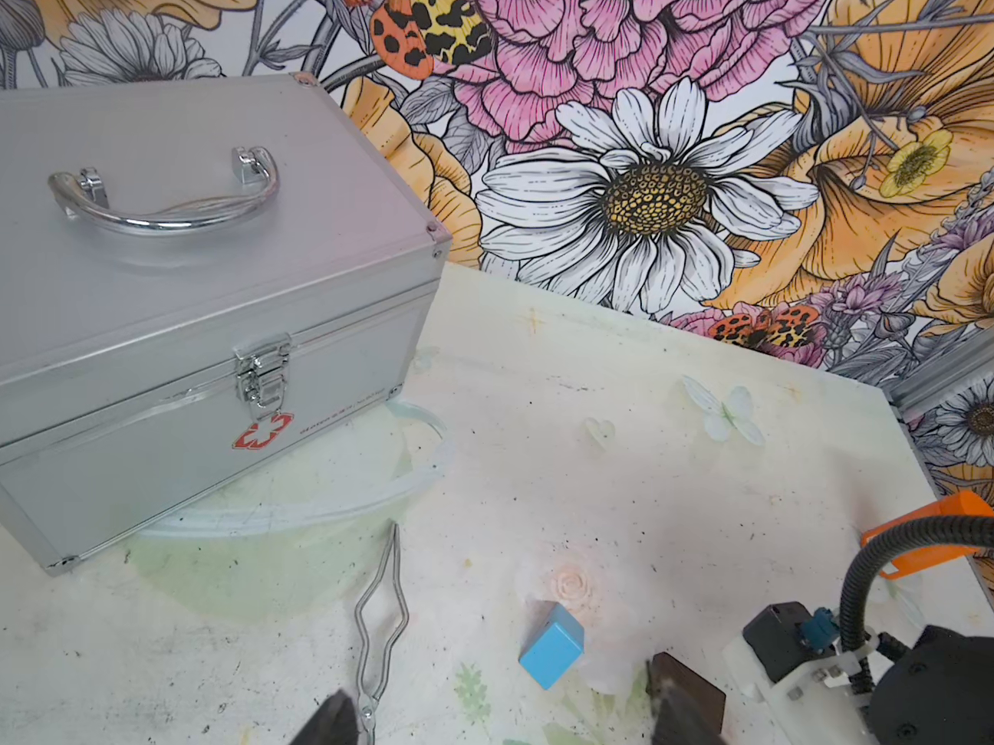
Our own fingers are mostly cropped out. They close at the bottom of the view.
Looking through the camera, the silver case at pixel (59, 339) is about 201 millimeters away.
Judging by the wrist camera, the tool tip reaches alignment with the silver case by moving up.
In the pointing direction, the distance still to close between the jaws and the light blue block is 200 millimeters.
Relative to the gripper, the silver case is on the left.
